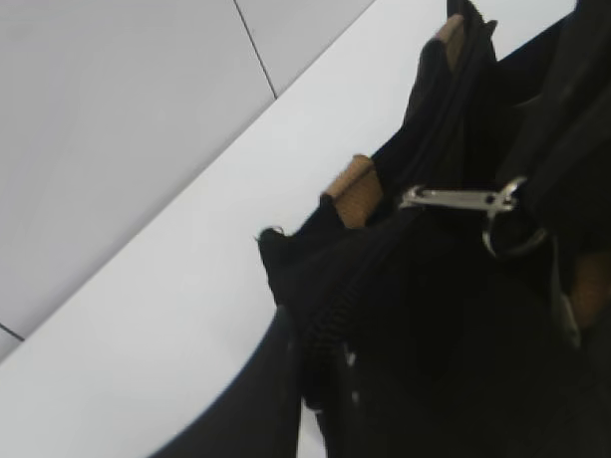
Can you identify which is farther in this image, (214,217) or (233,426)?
(214,217)

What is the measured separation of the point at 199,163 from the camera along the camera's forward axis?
546 mm

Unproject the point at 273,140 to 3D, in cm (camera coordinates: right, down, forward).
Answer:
(-3.1, -8.7, 47.6)

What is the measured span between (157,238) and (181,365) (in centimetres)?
13.1

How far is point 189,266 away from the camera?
39.3 cm

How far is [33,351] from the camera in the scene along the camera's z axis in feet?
1.25

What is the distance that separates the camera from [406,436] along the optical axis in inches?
2.72

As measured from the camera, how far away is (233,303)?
0.36 metres

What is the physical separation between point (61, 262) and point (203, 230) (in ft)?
0.52

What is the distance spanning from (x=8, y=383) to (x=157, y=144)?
254 millimetres

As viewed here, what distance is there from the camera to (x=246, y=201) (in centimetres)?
43.2

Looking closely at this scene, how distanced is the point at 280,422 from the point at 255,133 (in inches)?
17.23

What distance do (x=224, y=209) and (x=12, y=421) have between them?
0.22 m

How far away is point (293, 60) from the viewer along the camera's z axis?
1.923 feet

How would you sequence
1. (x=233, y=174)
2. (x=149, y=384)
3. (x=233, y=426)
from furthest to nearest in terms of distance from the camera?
(x=233, y=174) > (x=149, y=384) > (x=233, y=426)

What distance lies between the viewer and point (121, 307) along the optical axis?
0.39 m

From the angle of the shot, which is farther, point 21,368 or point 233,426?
point 21,368

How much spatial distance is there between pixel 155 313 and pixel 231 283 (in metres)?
0.06

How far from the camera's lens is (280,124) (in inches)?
19.22

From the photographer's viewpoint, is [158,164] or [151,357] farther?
[158,164]

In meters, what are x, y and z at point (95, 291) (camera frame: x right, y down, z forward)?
(-0.171, 0.051, 0.404)

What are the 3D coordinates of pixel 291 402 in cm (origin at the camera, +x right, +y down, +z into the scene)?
(-0.2, 2.8, 7.9)

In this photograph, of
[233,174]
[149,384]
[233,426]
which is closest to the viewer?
[233,426]
